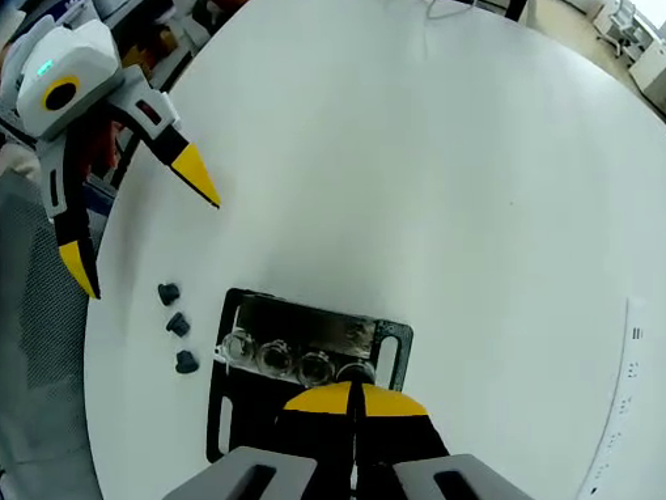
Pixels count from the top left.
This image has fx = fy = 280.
Of the point at [516, 436] and the point at [470, 118], which sits deeper in the scene? Answer: The point at [470, 118]
Of the point at [590, 250] and the point at [364, 363], which sits deeper in the scene? Answer: The point at [590, 250]
Of the point at [483, 299] and the point at [293, 361], which sits deeper in the scene? Answer: The point at [483, 299]
What distance is the point at [136, 335] from the camera at? Answer in inches. Answer: 7.8 in
Length of the straight line joining the point at [136, 335] and the point at [470, 118]? Answer in inches. Answer: 14.7 in
